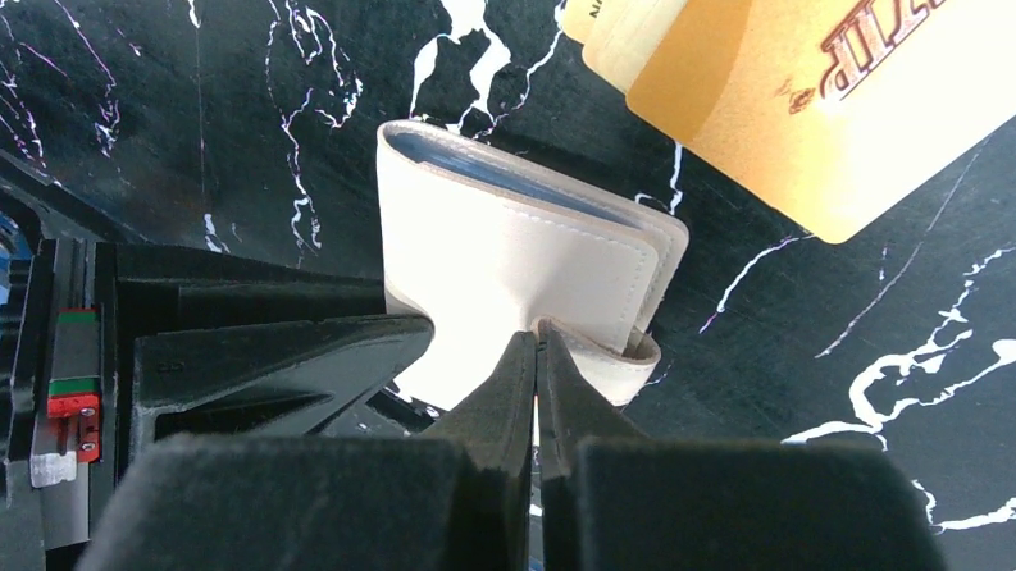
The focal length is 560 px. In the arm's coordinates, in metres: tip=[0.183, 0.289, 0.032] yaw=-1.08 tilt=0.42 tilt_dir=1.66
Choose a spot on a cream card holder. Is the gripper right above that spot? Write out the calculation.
Cream card holder: pixel (518, 247)
Spot straight below the gripper: (547, 321)
Error right in the image ≈ -0.008 m
Error up in the image ≈ 0.023 m
Image right, in the arm's axes = (cos(yaw), sin(yaw)) = (cos(-1.08), sin(-1.08)) = (0.471, -0.882)
Image up, in the arm's axes = (-sin(yaw), cos(yaw)) = (0.882, 0.471)
Move = error right * image right + error up * image up = -0.008 * (0.471, -0.882) + 0.023 * (0.882, 0.471) = (0.017, 0.018) m
Target = tip + move = (0.183, 0.289) + (0.017, 0.018) = (0.200, 0.307) m
Length of the move = sqrt(0.017^2 + 0.018^2) = 0.025 m
Lined up (within 0.02 m)? 0.025 >= 0.02, so no
